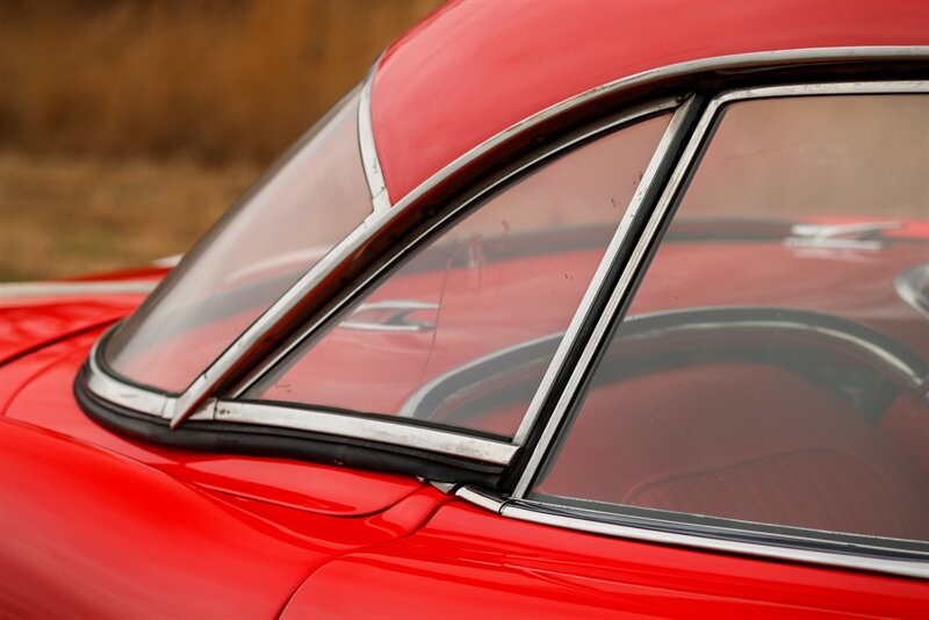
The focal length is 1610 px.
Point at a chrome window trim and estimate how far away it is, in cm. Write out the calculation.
Position in the image: (329, 418)
Edges: (171, 423), (677, 107)
Size in pixels = √((677 - 171)² + (423 - 107)²) = 597 px
Actual size ≈ 52.8 cm
Depth = focal length × actual size / size in pixels = 1610 × 52.8 / 597 = 142.4 cm
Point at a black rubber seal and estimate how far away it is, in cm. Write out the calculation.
Position in the image: (280, 444)
Edges: (81, 409), (499, 475)
Size in pixels = √((499 - 81)² + (475 - 409)²) = 423 px
Actual size ≈ 37.3 cm
Depth = focal length × actual size / size in pixels = 1610 × 37.3 / 423 = 142.0 cm
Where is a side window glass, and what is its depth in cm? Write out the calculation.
Position in the image: (479, 298)
Edges: (315, 406), (667, 124)
Size in pixels = √((667 - 315)² + (406 - 124)²) = 451 px
Actual size ≈ 39.3 cm
Depth = focal length × actual size / size in pixels = 1610 × 39.3 / 451 = 140.3 cm
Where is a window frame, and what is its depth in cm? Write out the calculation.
Position in the image: (358, 288)
Edges: (172, 427), (688, 107)
Size in pixels = √((688 - 172)² + (427 - 107)²) = 607 px
Actual size ≈ 52.7 cm
Depth = focal length × actual size / size in pixels = 1610 × 52.7 / 607 = 139.8 cm
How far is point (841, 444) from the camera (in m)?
1.361
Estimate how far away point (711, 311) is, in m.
1.440
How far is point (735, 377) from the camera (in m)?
1.375
